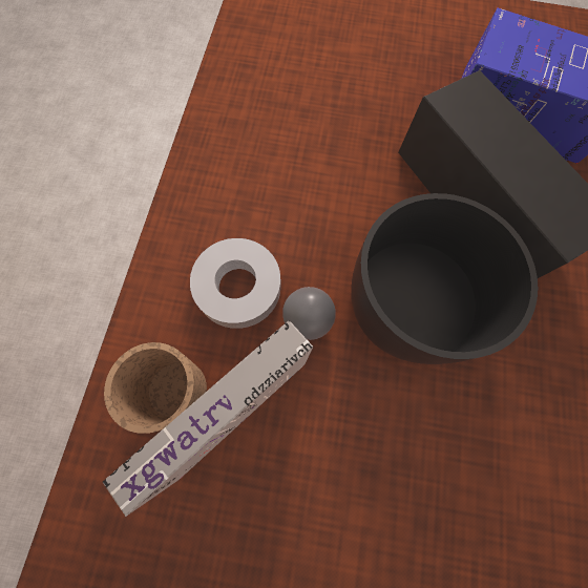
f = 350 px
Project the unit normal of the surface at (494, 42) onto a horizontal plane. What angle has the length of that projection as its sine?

0°

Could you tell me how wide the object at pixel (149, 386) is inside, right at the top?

5 centimeters

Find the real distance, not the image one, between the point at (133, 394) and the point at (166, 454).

8 centimeters

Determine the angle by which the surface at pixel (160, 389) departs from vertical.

90°

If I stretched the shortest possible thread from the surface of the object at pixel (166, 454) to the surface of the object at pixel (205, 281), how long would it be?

3 centimeters

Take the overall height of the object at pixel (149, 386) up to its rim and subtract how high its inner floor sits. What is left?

5 centimeters

